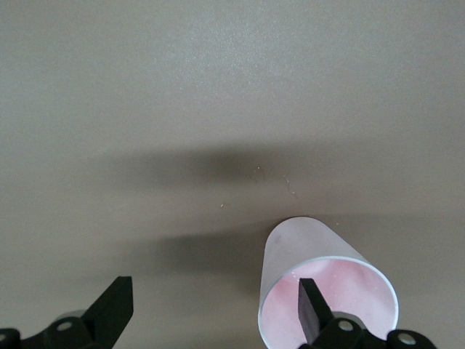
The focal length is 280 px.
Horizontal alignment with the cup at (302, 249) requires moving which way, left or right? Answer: Easy: right.
